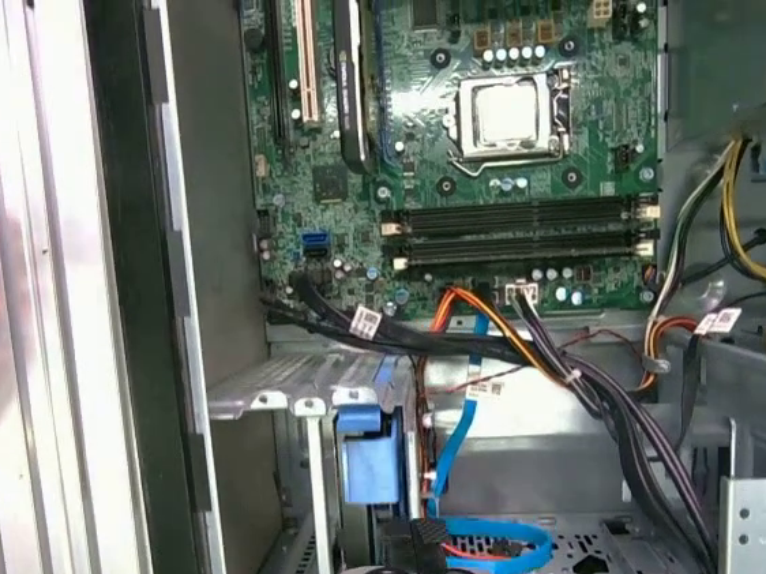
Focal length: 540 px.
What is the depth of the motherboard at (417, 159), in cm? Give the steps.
Real size ≈ 24.7 cm
Endpoints: (254, 159), (657, 159)
Size in the image = 657 - 254 = 403 px
Depth = focal length × real size / size in the image = 540 × 24.7 / 403 = 33.1 cm
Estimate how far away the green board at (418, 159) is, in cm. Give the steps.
Real size ≈ 24.5 cm
Endpoints: (255, 159), (656, 159)
Size in the image = 656 - 255 = 401 px
Depth = focal length × real size / size in the image = 540 × 24.5 / 401 = 33.0 cm
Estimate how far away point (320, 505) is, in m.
0.222
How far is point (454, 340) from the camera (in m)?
0.292
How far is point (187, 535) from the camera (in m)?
0.208
